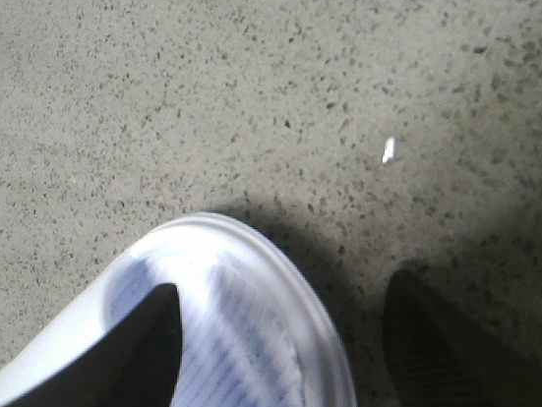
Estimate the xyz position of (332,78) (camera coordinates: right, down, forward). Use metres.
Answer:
(0.020, -0.040, 0.153)

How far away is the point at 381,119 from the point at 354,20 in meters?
0.036

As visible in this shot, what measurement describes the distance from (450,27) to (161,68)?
0.121 meters

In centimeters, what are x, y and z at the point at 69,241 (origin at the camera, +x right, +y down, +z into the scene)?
(-9.2, 1.7, 22.6)

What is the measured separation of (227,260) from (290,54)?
0.073 m

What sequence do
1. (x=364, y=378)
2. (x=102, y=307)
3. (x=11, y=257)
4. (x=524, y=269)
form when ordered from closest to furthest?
(x=524, y=269)
(x=364, y=378)
(x=102, y=307)
(x=11, y=257)

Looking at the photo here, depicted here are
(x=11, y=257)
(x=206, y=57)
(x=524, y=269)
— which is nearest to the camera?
(x=524, y=269)

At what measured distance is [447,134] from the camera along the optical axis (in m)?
0.129

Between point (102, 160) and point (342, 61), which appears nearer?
point (342, 61)

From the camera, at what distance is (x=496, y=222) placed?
118 millimetres

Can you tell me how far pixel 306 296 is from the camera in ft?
0.433

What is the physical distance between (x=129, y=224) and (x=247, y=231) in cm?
7.4

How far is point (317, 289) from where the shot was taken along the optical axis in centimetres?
14.6

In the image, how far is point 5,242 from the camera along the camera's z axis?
259 mm

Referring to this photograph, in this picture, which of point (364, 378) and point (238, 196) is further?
point (238, 196)

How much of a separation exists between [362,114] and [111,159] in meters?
0.122

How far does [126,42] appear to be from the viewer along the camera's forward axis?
8.74 inches

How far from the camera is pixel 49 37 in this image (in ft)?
0.869

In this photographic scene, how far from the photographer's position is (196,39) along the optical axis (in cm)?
19.4

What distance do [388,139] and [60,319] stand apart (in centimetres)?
14.3

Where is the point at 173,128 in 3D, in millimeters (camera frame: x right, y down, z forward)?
(-39, -30, 194)

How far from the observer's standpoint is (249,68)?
0.573 feet
